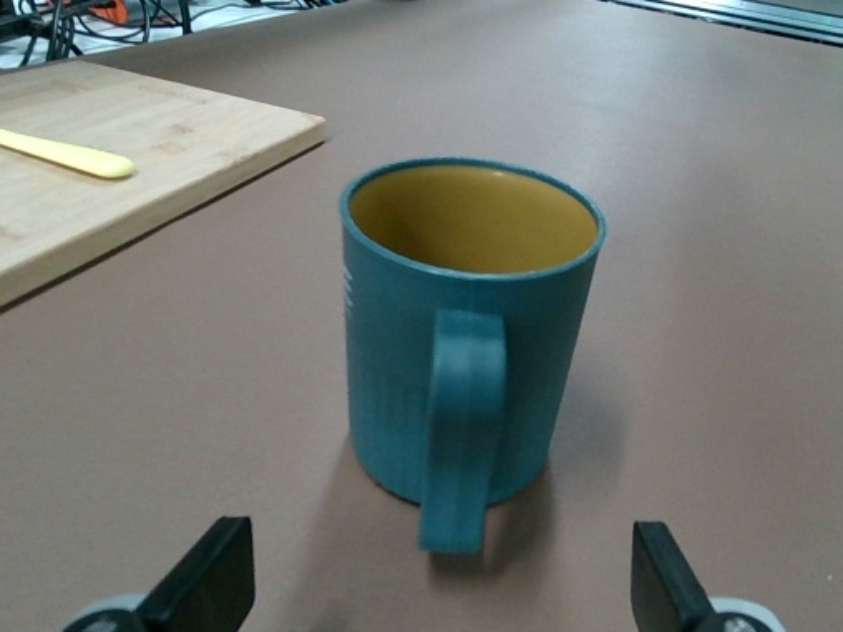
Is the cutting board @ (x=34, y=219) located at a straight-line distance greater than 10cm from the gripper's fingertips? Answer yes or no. Yes.
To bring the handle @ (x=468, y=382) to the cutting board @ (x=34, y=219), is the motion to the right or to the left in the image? Left.
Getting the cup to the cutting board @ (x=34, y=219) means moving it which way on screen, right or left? Left.
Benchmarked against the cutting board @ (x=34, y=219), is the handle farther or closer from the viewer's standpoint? Closer.
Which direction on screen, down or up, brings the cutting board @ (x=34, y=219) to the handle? Down.
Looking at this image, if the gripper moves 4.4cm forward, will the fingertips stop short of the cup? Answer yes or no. Yes.
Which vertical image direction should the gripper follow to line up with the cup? Up.
